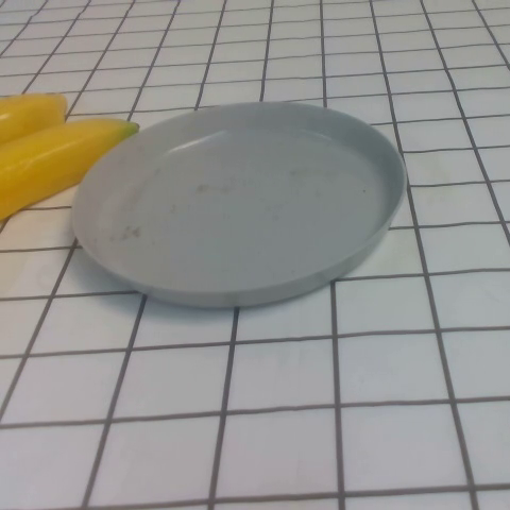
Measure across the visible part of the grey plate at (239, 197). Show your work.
Physical span: about 18.7 cm
Edges: (71, 214), (403, 196)
Span in pixels = sqrt((403 - 71)^2 + (214 - 196)^2) = 332 px
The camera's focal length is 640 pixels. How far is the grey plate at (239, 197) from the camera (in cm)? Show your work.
Depth = focal length * physical span / span in pixels = 640 * 18.7 / 332 = 36.0 cm
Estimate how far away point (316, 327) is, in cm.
31.0
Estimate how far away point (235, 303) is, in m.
0.312
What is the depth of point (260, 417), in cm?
27.2
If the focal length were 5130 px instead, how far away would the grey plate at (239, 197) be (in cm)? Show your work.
Depth = focal length * physical span / span in pixels = 5130 * 18.7 / 332 = 288.9 cm
